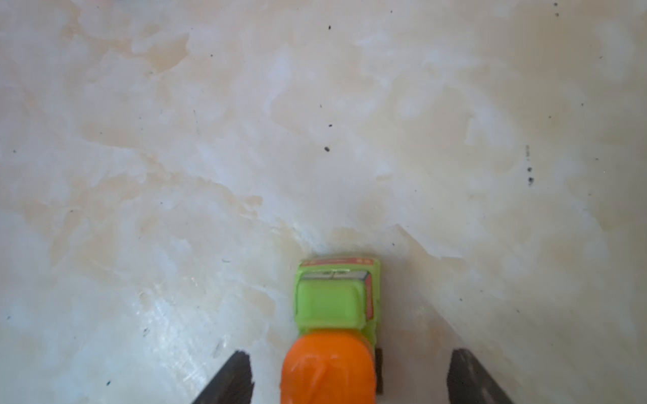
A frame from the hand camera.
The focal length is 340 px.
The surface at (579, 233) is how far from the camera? roughly 0.116 m
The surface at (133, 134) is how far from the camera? roughly 0.152 m
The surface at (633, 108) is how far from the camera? roughly 0.118 m
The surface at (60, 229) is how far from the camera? roughly 0.151 m
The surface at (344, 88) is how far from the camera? roughly 0.139 m
